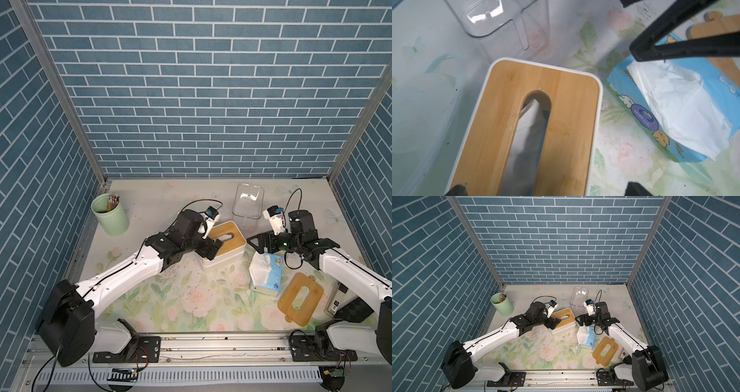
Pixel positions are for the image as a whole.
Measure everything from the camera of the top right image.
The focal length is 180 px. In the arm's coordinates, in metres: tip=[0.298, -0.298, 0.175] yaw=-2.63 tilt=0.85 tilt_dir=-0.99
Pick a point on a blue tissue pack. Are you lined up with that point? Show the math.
Blue tissue pack: pixel (726, 91)
Going straight down, the gripper lands at: (552, 177)
Error right in the image ≈ 0.194 m
Error up in the image ≈ 0.079 m
Image right, in the arm's axes = (cos(yaw), sin(yaw)) = (cos(-2.63), sin(-2.63)) = (-0.872, -0.490)
Image up, in the arm's axes = (-sin(yaw), cos(yaw)) = (0.490, -0.872)
Move = error right × image right + error up × image up = 0.194 × (-0.872, -0.490) + 0.079 × (0.490, -0.872) = (-0.130, -0.164) m
Target = tip + move = (0.298, -0.298) + (-0.130, -0.164) = (0.168, -0.462) m
Distance to move = √((-0.130)² + (-0.164)²) = 0.209 m
Lined up (within 0.02 m)? 0.209 ≥ 0.02, so no
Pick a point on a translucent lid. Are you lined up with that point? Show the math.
Translucent lid: pixel (408, 122)
Going straight down, the gripper lands at: (552, 177)
Error right in the image ≈ -0.237 m
Error up in the image ≈ 0.066 m
Image right, in the arm's axes = (cos(yaw), sin(yaw)) = (cos(-2.63), sin(-2.63)) = (-0.872, -0.490)
Image up, in the arm's axes = (-sin(yaw), cos(yaw)) = (0.490, -0.872)
Move = error right × image right + error up × image up = -0.237 × (-0.872, -0.490) + 0.066 × (0.490, -0.872) = (0.239, 0.059) m
Target = tip + move = (0.298, -0.298) + (0.239, 0.059) = (0.537, -0.239) m
Distance to move = √(0.239² + 0.059²) = 0.246 m
Lined up (within 0.02 m)? 0.246 ≥ 0.02, so no
